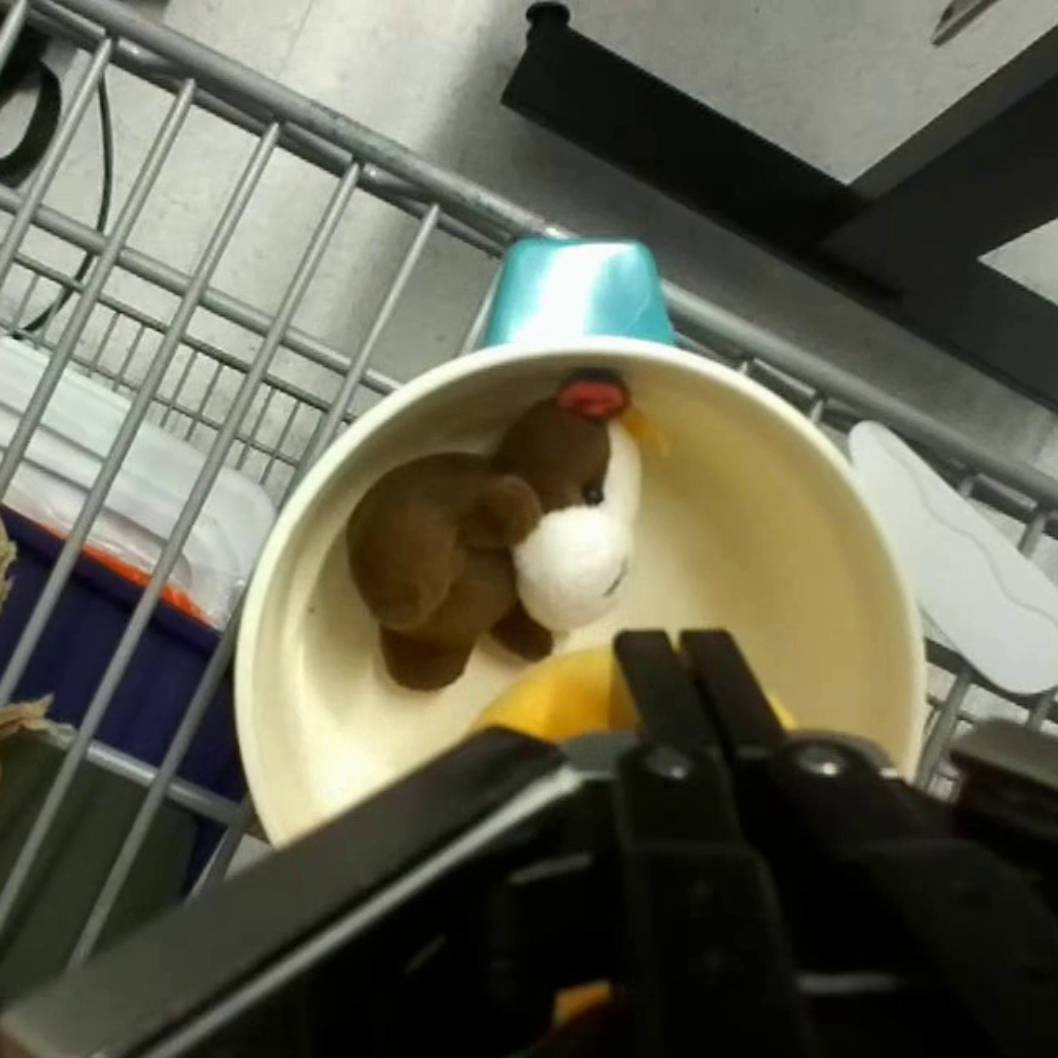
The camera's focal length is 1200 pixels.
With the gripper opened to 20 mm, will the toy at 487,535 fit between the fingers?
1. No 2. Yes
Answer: 1. No
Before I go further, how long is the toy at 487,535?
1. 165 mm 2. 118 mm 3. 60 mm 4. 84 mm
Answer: 3. 60 mm
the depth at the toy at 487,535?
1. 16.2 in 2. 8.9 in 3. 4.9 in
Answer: 2. 8.9 in
